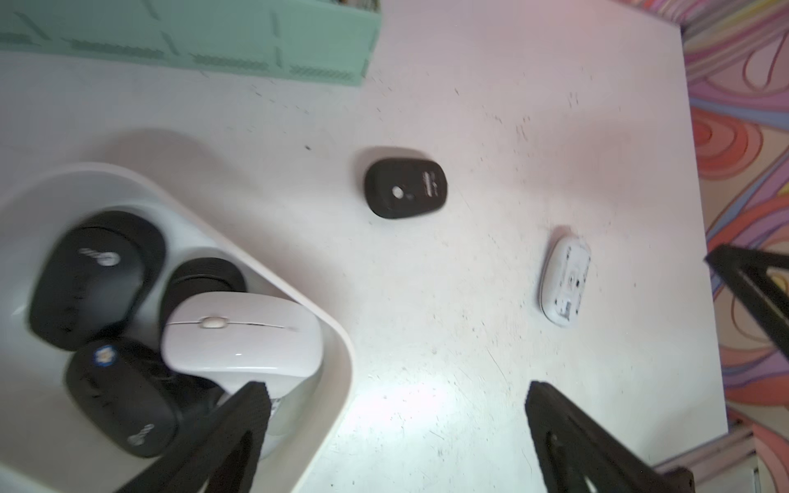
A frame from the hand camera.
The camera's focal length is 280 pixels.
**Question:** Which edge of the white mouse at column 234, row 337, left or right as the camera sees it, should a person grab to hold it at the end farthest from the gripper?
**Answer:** left

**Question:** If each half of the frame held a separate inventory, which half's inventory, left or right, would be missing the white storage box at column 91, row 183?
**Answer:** right

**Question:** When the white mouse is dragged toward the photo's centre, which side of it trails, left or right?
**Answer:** left

